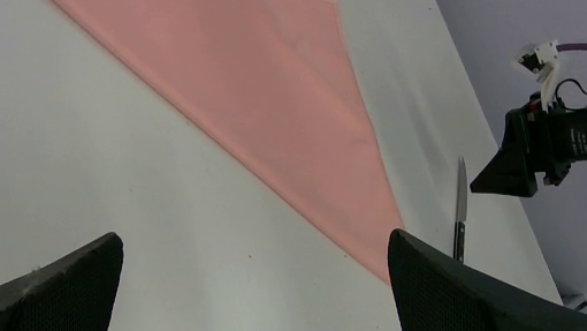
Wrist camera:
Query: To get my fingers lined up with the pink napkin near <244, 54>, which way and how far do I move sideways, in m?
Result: Should be 0.010 m to the left.
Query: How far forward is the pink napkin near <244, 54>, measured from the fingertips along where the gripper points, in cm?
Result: Close to 38.3 cm.
